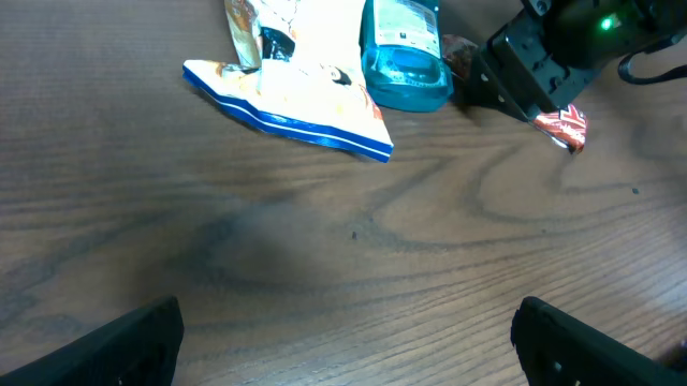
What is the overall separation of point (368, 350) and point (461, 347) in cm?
6.5

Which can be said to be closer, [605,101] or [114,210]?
[114,210]

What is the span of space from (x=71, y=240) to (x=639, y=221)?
0.452m

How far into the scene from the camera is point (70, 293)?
0.587 ft

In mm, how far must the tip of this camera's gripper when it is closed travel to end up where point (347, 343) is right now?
128

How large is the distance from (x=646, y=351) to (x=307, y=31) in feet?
1.187

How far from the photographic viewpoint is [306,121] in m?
0.224

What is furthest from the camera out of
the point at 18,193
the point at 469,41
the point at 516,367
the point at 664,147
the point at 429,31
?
the point at 664,147

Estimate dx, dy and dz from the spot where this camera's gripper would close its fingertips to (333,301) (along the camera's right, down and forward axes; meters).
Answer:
(-0.007, 0.034, 0.122)

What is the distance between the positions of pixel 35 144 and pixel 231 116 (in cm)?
11.2

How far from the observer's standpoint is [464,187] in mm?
283

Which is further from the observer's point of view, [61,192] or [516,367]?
[516,367]

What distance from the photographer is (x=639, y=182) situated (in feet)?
1.154

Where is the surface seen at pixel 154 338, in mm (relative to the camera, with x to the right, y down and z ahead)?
(-49, 36, 87)

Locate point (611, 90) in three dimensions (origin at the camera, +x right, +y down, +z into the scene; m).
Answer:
(0.308, -0.121, 0.401)

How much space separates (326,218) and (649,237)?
31.3cm

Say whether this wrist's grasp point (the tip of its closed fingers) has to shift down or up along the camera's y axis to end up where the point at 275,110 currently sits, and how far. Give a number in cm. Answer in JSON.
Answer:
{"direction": "up", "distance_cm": 8.4}

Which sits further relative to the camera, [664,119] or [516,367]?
[664,119]

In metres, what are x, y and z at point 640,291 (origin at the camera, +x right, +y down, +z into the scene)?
(0.252, 0.084, 0.296)

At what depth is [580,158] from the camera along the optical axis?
339mm

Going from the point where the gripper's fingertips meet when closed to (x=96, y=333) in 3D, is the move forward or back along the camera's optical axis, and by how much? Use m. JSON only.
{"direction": "back", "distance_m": 0.023}

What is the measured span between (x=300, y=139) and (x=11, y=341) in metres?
0.188

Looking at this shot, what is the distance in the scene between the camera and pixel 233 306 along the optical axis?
0.655 feet

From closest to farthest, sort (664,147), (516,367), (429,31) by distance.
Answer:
(516,367)
(429,31)
(664,147)

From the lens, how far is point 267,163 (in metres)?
0.239

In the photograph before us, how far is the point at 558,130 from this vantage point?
13.09 inches

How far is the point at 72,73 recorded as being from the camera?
0.728 feet
